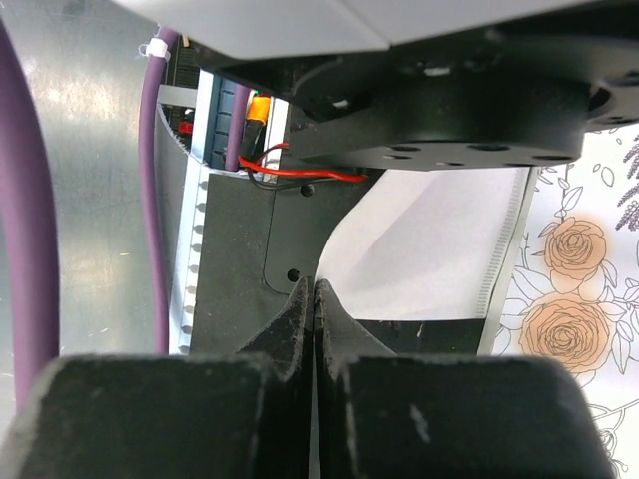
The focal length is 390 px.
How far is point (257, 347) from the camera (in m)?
0.083
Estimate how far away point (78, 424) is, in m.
0.030
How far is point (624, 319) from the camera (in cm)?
17.6
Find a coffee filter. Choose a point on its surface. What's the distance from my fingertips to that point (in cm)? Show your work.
Where the fingertips would meet: at (312, 287), depth ≈ 14.9 cm
Coffee filter: at (429, 244), depth ≈ 17.7 cm
Ahead = object depth - fingertip depth = 17.7 - 14.9 = 2.8 cm
Right of the fingertips ≈ 5.3 cm
Down from the fingertips ≈ -1.6 cm
Straight-line distance = √(ahead² + right² + down²) = √(2.8² + 5.3² + (-1.6)²) = 6.2 cm
